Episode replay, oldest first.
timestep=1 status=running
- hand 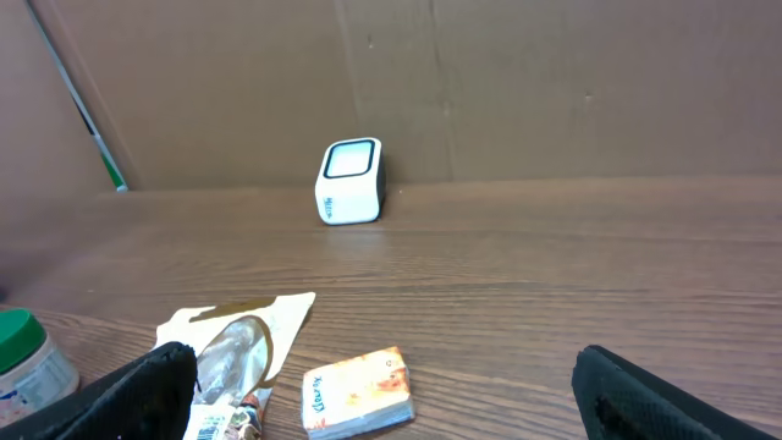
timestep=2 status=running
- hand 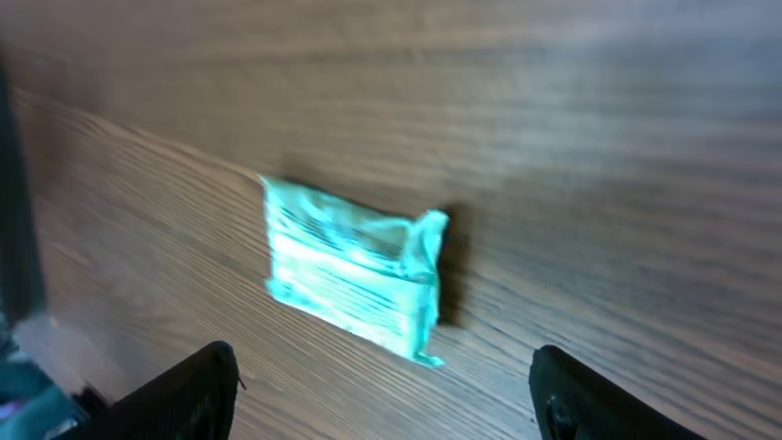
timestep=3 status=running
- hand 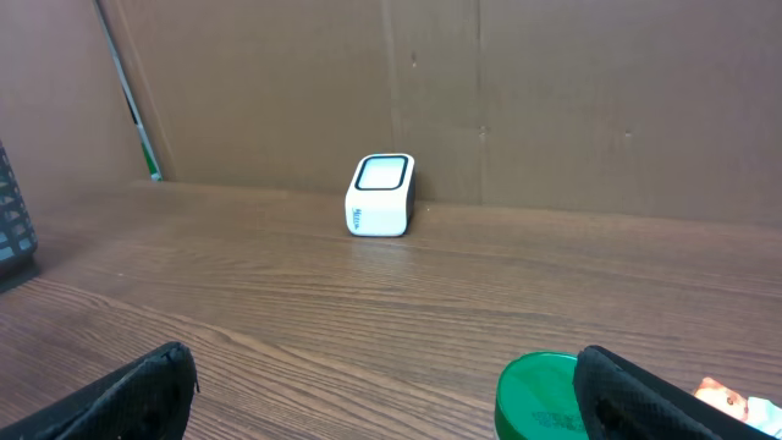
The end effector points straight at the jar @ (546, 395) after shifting three inches right and four inches down.
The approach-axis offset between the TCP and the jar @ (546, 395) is three inches.
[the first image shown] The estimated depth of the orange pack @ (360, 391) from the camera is eleven inches.
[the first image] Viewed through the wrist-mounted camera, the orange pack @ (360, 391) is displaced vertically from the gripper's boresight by six inches down.
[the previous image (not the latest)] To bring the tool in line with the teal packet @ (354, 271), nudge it left.
